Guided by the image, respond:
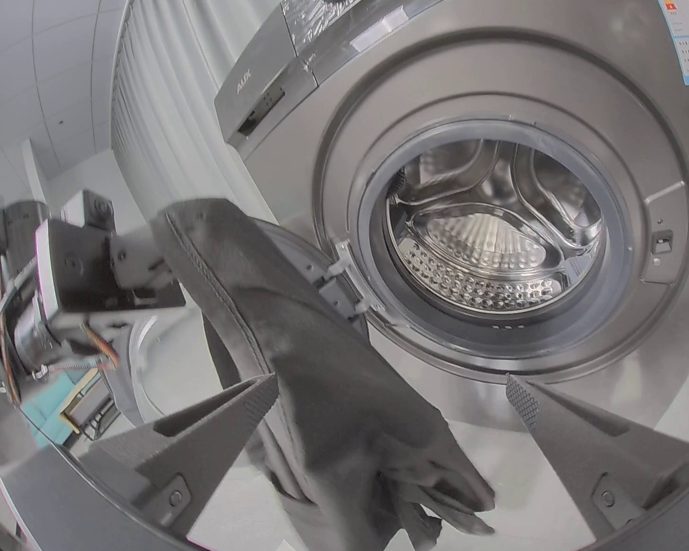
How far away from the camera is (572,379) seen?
24.6cm

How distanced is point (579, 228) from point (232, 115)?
66.7 cm

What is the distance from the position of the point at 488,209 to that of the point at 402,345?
1.132 ft

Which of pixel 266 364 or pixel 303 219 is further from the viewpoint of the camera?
pixel 303 219

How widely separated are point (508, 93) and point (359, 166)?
175 millimetres

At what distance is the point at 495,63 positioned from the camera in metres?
0.125

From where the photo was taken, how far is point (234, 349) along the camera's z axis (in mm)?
117

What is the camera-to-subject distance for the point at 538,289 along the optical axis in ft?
1.433

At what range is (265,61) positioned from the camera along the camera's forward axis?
0.749 ft

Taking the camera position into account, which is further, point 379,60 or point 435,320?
point 435,320

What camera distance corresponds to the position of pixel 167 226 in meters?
0.110

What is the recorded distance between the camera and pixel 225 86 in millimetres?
297

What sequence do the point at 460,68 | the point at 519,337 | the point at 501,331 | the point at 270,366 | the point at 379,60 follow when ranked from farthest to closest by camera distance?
the point at 501,331, the point at 519,337, the point at 379,60, the point at 460,68, the point at 270,366

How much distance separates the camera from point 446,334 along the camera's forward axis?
1.181 feet

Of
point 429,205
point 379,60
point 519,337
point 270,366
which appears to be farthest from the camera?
point 429,205

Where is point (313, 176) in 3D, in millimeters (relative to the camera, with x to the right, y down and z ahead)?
(-43, -129, 308)

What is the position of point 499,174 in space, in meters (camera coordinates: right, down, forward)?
(0.306, -0.200, 0.401)

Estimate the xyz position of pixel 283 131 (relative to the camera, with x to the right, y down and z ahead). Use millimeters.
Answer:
(-85, -184, 288)

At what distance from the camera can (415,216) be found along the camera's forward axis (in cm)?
60.2

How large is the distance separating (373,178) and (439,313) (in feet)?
0.836

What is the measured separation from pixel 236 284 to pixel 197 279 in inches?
0.77

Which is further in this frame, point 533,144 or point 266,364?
point 533,144

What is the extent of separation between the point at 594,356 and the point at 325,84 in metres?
0.464
